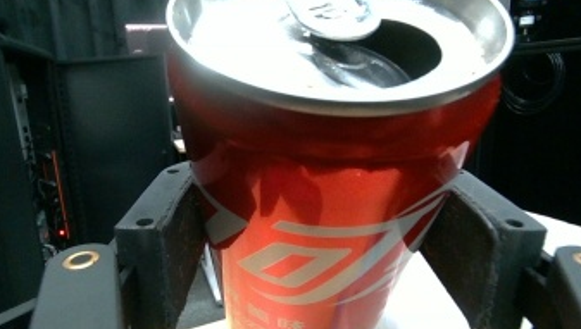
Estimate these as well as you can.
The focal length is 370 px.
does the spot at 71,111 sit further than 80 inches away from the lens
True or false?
False.
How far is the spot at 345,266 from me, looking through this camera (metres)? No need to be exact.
About 0.07 metres.
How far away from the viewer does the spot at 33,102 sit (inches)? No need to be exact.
About 57 inches.
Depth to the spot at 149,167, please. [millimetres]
About 1580 millimetres.
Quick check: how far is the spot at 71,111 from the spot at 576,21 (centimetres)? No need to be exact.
About 189 centimetres.
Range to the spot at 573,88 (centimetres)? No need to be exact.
About 126 centimetres.
